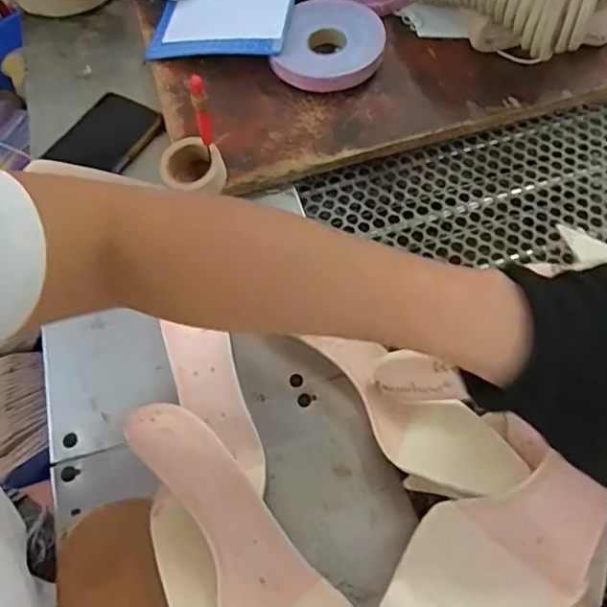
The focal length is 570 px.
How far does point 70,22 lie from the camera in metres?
0.62

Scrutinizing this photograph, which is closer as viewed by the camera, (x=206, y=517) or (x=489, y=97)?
(x=206, y=517)

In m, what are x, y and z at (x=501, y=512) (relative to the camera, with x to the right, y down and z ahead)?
(0.120, 0.124, 0.368)

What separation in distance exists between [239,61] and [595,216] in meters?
0.38

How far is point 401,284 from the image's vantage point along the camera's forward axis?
27.6cm

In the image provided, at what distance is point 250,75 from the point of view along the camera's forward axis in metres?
0.55

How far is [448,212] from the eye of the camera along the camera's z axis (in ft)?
1.75

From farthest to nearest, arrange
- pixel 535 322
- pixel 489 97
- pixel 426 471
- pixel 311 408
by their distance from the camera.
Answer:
pixel 489 97 > pixel 311 408 > pixel 426 471 > pixel 535 322

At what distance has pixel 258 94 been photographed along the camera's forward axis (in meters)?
0.55

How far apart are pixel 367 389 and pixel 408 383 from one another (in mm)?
34

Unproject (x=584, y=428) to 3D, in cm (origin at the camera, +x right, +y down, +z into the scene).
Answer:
(12.6, 5.4, 26.7)

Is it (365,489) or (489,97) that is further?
(489,97)

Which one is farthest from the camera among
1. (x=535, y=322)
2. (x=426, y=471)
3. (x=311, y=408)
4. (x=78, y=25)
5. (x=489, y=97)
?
(x=78, y=25)

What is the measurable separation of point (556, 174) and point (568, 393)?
1.207 feet

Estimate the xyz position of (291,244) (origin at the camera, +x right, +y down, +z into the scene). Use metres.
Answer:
(-0.006, -0.029, 0.271)

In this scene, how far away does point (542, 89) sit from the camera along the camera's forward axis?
0.55 m

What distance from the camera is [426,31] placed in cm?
57.9

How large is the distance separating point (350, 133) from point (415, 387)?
0.807 ft

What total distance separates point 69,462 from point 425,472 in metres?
0.25

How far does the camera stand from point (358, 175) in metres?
0.55

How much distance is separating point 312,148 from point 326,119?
0.04m

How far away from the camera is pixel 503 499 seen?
0.37m
